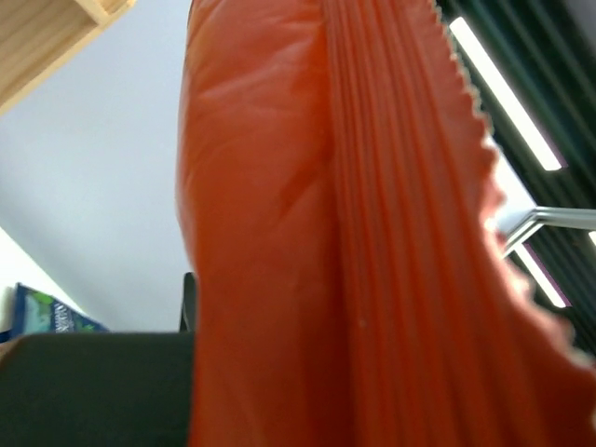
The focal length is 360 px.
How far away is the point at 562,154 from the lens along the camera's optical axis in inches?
106.08

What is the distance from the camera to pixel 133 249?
2.622ft

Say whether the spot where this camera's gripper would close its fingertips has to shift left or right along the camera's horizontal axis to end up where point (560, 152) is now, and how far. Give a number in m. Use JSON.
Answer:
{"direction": "right", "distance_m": 1.955}

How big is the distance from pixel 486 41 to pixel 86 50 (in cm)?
276.7

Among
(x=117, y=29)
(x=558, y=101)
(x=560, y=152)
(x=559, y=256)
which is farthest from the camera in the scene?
(x=559, y=256)

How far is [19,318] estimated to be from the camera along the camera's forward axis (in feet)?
1.794

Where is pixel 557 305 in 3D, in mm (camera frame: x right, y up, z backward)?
(2499, -765, -3479)

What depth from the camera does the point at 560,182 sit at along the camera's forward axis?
2.855m

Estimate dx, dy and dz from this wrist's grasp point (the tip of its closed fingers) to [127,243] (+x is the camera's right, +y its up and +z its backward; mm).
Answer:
(-378, -17, -647)

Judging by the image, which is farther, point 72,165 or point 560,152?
point 560,152

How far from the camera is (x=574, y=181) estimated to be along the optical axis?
2753mm

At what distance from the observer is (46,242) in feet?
2.553

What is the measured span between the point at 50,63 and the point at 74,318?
445mm

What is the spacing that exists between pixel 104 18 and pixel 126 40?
1.457 feet

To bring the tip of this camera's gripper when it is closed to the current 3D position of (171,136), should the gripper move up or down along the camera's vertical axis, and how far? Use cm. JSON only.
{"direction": "up", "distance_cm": 21.5}

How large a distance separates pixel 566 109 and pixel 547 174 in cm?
62.1

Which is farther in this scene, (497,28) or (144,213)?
(497,28)

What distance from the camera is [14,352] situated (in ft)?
0.110

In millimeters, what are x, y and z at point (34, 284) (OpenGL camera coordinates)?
(-492, -107, -667)

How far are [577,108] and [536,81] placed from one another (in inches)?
12.55

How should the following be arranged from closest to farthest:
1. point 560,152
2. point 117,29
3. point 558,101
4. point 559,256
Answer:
1. point 117,29
2. point 558,101
3. point 560,152
4. point 559,256

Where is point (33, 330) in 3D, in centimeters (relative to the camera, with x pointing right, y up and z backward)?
(-40.0, -15.5, -54.1)

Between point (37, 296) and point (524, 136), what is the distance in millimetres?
3271

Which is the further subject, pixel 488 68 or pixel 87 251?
pixel 488 68

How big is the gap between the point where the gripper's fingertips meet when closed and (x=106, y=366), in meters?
0.118

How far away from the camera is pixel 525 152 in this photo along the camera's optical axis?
2.938 meters

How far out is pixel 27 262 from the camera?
27.31 inches
